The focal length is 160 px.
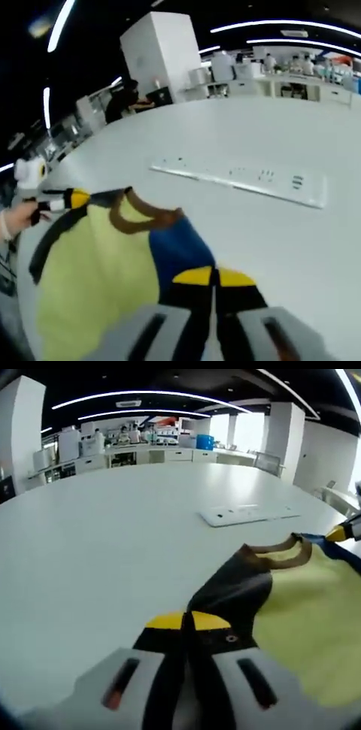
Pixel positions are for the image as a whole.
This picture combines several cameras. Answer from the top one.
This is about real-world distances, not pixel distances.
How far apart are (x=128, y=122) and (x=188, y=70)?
2.200 m

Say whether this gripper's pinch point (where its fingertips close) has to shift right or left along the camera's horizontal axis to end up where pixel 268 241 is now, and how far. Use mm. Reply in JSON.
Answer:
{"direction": "right", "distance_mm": 46}

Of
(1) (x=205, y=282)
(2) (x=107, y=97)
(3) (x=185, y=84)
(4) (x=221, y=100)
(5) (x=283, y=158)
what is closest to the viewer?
(1) (x=205, y=282)

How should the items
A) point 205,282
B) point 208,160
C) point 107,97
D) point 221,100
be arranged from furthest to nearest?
point 107,97 → point 221,100 → point 208,160 → point 205,282

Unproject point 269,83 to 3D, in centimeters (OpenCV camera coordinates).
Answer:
(129.9, -160.9, 187.0)

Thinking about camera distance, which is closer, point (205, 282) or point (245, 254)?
point (205, 282)

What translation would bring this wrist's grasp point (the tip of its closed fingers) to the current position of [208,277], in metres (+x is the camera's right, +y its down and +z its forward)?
(-0.021, -0.005, -0.033)

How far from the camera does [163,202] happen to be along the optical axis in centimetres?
22.3

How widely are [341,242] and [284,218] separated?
71 mm

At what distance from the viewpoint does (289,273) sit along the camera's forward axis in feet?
0.304

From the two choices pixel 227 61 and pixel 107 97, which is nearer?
pixel 227 61

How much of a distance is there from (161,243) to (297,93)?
4.776 metres

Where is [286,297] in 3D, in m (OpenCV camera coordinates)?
(0.080, 0.093, 0.078)

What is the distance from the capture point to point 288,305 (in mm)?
72

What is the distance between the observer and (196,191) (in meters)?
0.217

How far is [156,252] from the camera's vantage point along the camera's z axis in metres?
0.148

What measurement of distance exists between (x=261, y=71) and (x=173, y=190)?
7.786ft

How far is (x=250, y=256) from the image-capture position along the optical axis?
0.121m

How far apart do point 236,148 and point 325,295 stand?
26.1 centimetres

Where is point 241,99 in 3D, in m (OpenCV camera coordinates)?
(0.244, -0.360, 0.588)

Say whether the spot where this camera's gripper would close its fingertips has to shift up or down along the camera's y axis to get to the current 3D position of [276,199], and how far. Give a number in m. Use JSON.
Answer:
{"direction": "up", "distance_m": 0.046}

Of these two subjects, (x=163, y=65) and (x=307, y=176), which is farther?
(x=163, y=65)

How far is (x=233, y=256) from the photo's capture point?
0.127 metres

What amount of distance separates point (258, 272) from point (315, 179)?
0.489ft

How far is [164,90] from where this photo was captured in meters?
2.249

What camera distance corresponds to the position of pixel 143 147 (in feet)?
1.424

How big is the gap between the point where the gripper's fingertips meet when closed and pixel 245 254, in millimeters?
23
